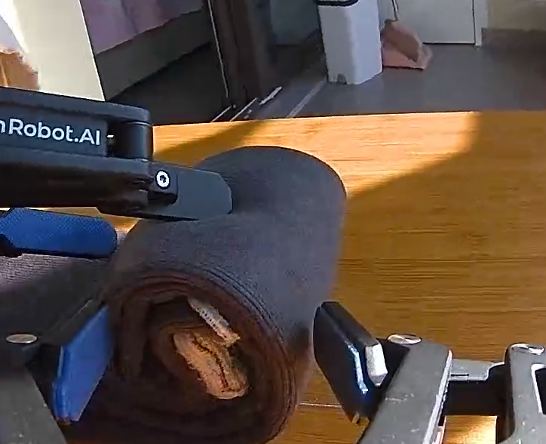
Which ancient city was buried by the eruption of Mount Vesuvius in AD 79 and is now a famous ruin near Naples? Pompeii
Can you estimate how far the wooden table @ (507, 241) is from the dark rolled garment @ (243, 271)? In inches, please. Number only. 7.3
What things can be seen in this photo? There is a rolled dark cloth on a wooden table, black robot grippers with some blue parts, and a white object and a pink item in the background.
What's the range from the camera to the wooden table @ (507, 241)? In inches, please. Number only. 10.5
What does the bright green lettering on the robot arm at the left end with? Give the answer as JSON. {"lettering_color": "white, not green", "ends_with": "Robot.AI"}
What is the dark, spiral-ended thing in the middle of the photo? A rolled-up piece of fabric
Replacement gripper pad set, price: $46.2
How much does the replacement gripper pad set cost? $46.2
